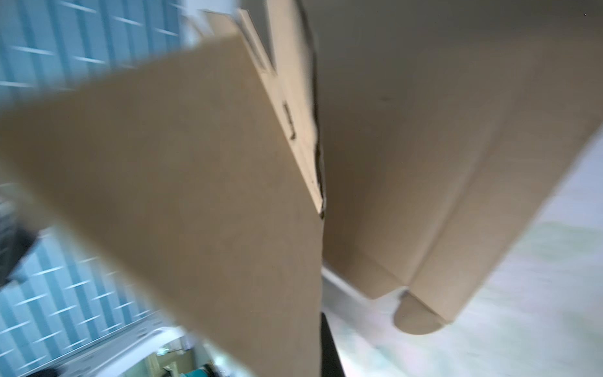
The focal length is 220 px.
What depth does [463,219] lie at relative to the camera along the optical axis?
197 mm

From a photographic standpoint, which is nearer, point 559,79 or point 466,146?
point 559,79

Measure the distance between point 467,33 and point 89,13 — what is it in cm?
72.1

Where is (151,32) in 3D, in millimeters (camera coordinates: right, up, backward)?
(-379, 369, -590)

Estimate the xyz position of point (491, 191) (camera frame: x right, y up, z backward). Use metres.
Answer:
(0.162, -0.003, -0.180)

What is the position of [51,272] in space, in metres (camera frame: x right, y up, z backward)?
(-0.628, -0.198, -0.565)

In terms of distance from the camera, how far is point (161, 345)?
1.484ft

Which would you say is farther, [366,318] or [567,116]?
[366,318]

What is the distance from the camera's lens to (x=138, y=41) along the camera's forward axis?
1.898ft

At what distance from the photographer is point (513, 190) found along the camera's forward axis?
0.558ft

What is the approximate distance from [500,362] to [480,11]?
0.284 meters

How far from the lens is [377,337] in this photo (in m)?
0.288

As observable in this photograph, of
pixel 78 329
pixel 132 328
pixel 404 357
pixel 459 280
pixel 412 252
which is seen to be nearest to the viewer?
pixel 459 280

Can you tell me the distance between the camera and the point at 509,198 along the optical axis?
0.172 meters

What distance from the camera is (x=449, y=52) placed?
0.188 m

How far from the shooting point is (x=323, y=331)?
8.0cm

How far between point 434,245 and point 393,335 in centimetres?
13.3

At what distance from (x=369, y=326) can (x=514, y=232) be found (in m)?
0.205

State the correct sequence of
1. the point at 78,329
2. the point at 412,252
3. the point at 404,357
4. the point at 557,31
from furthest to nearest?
the point at 78,329
the point at 404,357
the point at 412,252
the point at 557,31

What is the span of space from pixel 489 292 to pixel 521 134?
13.1 cm

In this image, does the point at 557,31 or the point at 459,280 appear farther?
the point at 459,280

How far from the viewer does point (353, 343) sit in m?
0.322

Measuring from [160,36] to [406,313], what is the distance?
791mm
